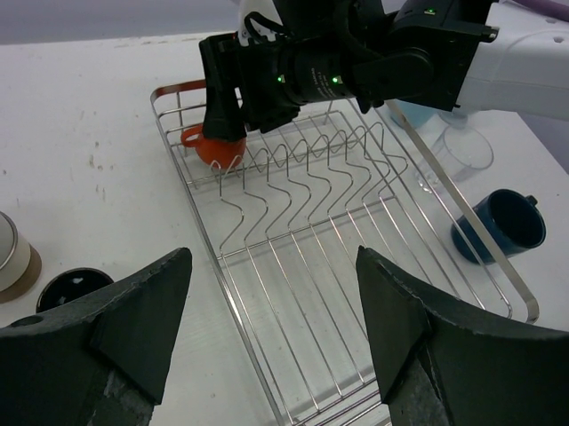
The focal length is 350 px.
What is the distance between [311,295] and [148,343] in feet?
1.122

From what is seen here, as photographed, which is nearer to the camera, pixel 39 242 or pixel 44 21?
pixel 39 242

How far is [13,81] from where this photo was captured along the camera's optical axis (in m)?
0.471

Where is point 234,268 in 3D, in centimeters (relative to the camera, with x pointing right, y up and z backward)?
(-6.8, -6.5, -42.5)

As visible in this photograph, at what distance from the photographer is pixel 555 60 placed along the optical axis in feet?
0.682

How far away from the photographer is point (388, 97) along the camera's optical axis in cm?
25.4

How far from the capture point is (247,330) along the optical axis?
396mm

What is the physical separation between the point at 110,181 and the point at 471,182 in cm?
56.7

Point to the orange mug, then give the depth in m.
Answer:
[212, 146], 0.430 m

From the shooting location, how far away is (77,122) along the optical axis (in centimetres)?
46.6

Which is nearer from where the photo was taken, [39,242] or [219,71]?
[219,71]

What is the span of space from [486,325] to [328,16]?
25.0 cm

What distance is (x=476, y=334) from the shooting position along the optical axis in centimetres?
6.3

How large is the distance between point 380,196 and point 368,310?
419 millimetres

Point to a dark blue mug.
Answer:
(498, 226)

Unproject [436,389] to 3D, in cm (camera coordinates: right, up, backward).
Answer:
(3.3, -4.0, -7.9)

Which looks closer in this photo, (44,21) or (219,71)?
(219,71)

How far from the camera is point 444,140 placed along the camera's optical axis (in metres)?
0.496

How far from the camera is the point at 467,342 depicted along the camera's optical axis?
66 mm
